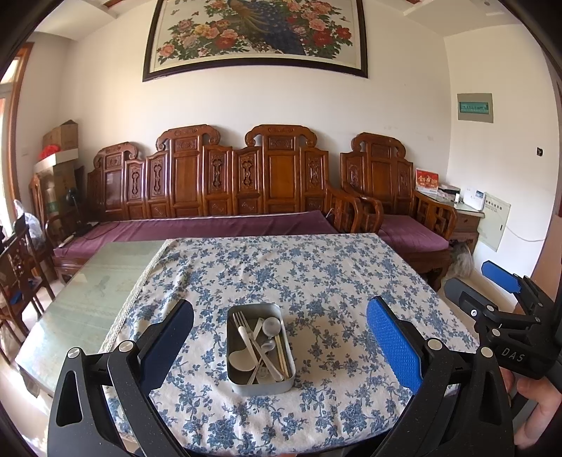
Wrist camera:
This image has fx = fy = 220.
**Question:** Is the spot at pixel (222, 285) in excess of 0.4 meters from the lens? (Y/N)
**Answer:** Y.

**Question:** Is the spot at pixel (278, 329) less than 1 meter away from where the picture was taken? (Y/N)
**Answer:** Y.

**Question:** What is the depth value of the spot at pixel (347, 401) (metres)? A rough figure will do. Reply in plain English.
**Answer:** That's 0.31 meters.

